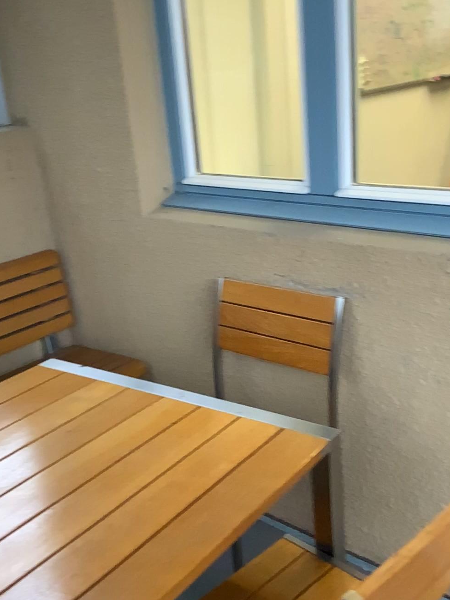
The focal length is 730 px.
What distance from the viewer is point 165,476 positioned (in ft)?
4.57

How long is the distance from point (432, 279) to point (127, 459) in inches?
33.9

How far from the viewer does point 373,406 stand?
2.02 m

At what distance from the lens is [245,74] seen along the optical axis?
2872 millimetres

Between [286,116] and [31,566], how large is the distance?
2381mm

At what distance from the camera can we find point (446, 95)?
13.3 feet

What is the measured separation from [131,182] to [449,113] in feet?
7.74

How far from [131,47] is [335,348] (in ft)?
3.72

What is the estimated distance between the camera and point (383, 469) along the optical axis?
208 cm

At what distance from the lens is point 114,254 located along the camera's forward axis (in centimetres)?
264

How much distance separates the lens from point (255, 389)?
230cm

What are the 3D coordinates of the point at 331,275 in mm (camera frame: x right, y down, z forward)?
(291, -66, 2002)

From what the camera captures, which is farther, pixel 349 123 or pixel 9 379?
pixel 349 123

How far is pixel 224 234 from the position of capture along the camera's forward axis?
2.25 m

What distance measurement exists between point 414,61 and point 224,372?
2.28m

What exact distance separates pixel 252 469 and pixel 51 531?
1.25 ft

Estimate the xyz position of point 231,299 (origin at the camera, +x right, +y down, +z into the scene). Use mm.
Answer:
(19, 0, 2173)

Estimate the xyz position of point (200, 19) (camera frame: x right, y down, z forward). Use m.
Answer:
(-0.09, -1.02, 2.71)

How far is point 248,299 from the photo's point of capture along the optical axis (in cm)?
213
